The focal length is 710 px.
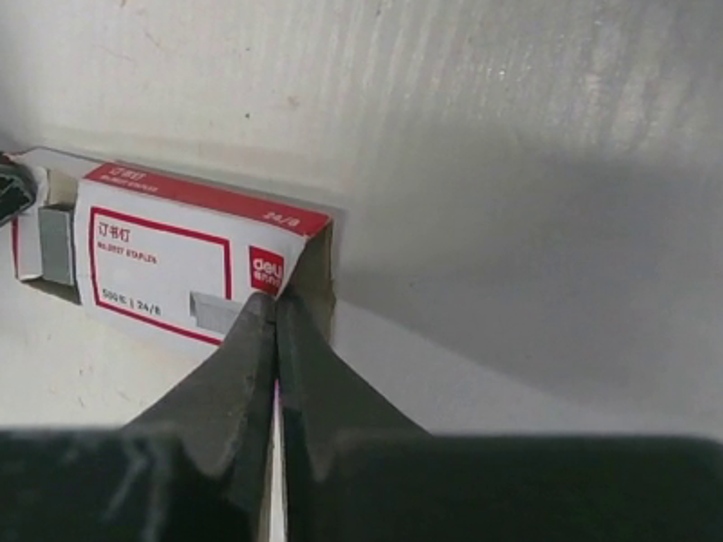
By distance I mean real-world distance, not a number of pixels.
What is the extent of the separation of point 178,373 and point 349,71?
9.2 cm

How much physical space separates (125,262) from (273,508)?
11.4 cm

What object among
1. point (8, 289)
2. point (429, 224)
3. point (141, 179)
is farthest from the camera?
point (8, 289)

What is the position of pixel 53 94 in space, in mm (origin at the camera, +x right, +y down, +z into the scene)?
(-84, -48, 181)

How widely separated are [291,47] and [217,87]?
22mm

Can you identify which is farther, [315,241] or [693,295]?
[315,241]

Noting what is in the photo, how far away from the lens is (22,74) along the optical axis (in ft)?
0.606

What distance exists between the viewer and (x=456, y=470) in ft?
0.112

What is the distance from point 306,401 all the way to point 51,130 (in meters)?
0.135

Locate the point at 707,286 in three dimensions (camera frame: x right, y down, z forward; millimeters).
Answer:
(57, 2, 123)

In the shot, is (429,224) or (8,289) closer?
(429,224)

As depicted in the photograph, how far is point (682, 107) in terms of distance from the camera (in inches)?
4.63

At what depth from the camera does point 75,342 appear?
201 mm

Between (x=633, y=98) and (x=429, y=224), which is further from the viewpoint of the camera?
(x=429, y=224)

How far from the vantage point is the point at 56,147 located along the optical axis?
0.607 ft

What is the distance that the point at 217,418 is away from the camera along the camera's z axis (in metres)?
0.082

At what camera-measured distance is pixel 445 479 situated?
0.111 feet

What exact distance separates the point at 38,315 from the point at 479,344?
13.6cm

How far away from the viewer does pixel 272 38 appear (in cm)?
14.8

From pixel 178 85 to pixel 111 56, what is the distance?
23 mm

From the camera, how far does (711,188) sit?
0.390ft

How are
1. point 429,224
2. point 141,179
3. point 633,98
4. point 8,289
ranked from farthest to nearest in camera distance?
point 8,289
point 141,179
point 429,224
point 633,98

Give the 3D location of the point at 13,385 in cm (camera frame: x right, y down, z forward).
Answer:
(-11.3, 3.7, 22.0)
